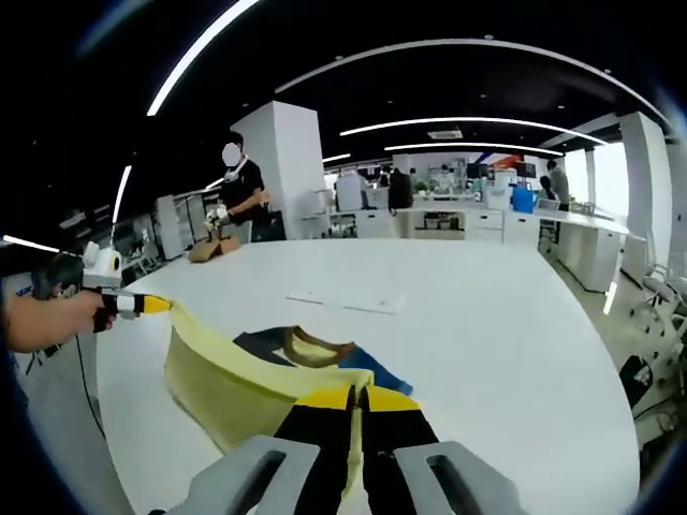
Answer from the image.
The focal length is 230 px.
Compute the depth of the person at [238, 199] in camera coordinates.
A. 244.9 centimetres B. 148.3 centimetres
B
Compute the depth of point [456, 387] in camera coordinates.
A. 25.0 centimetres B. 53.0 centimetres
A
Compute the depth of the collar at [317, 346] in camera coordinates.
A. 78.9 centimetres B. 115.9 centimetres C. 53.8 centimetres D. 36.6 centimetres
D
